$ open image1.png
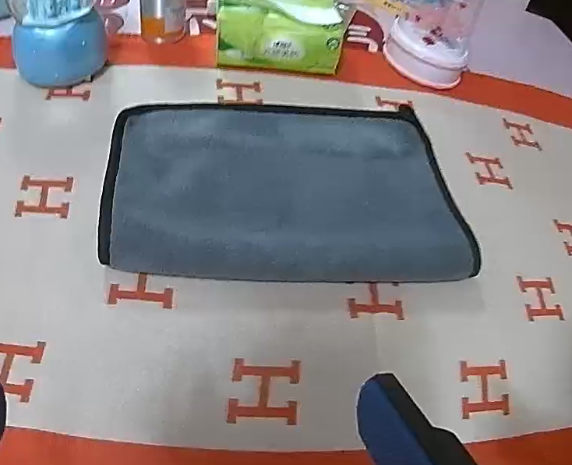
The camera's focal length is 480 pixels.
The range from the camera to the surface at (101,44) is 44.0 centimeters.
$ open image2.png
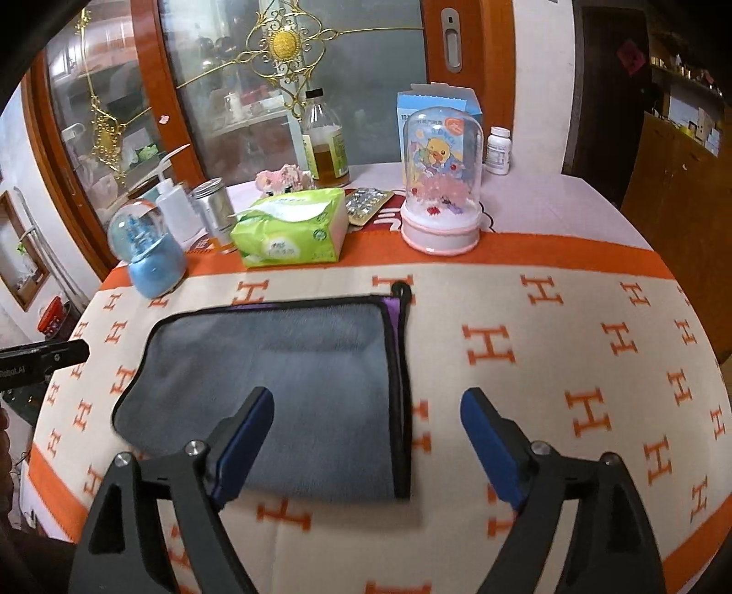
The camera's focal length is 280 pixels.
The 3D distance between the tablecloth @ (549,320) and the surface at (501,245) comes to 13.2 centimeters.
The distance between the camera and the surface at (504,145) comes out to 44.3 centimeters.
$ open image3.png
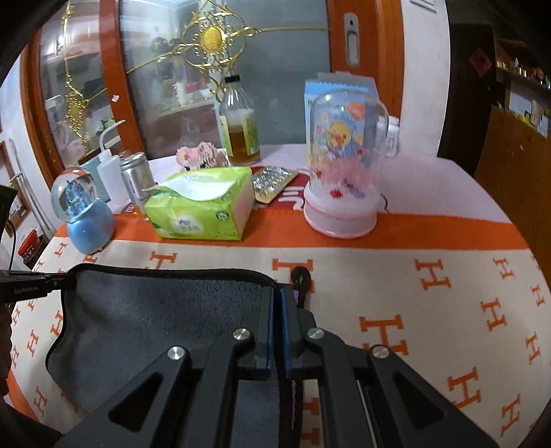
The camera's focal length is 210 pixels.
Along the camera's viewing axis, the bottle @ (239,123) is 37.2 centimeters out.
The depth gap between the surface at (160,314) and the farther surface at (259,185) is 19.9 centimeters.
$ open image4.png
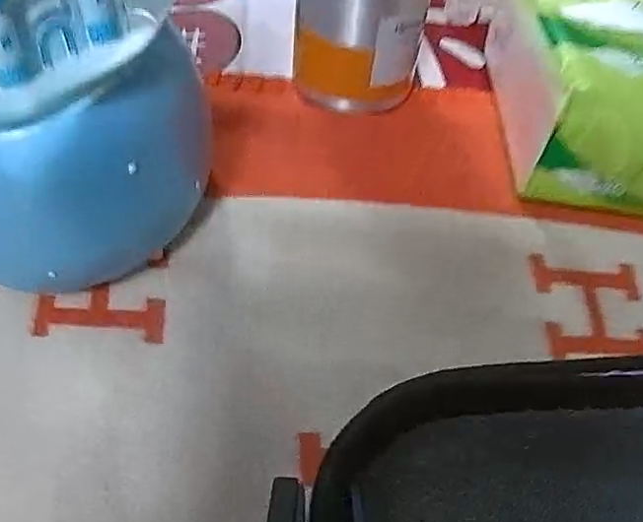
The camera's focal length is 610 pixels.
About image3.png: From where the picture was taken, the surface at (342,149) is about 20.3 centimeters away.
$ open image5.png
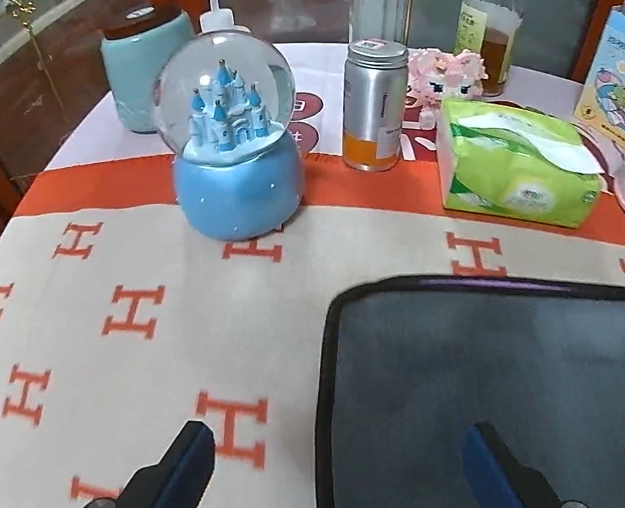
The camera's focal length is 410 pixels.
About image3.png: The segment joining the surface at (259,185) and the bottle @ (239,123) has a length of 14.5 centimeters.
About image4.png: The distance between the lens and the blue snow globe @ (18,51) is 14.0 centimeters.
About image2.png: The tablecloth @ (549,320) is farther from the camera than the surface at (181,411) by 4.0 centimeters.
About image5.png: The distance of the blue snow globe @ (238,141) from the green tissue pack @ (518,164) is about 21.0 centimeters.
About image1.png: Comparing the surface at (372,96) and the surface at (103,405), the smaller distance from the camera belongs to the surface at (103,405).
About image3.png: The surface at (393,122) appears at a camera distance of 38.9 centimeters.
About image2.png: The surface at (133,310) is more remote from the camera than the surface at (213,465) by 28.1 centimeters.
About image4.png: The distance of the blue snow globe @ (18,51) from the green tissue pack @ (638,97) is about 19.4 centimeters.
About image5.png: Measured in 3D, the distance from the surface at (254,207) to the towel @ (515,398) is 21.7 centimeters.
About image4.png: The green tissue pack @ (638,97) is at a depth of 18.7 centimeters.
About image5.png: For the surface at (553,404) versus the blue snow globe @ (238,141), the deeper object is the blue snow globe @ (238,141).
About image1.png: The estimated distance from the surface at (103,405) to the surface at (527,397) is 32.4 centimeters.
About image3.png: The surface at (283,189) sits 35.6 centimeters from the camera.
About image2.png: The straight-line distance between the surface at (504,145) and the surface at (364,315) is 47.9 centimeters.
